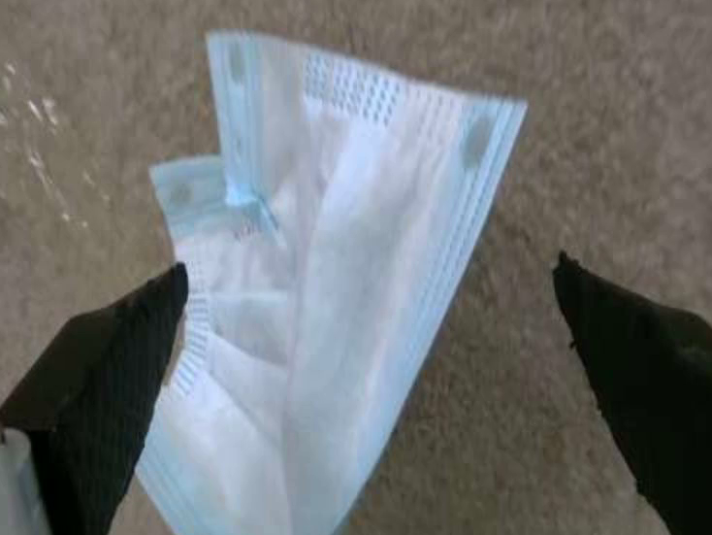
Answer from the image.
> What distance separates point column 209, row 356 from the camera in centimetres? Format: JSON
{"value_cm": 16.1}
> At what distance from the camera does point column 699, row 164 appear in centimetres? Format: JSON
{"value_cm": 11.9}
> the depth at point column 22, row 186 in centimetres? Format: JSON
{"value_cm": 17.9}
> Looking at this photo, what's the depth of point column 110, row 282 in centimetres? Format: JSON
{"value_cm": 18.2}
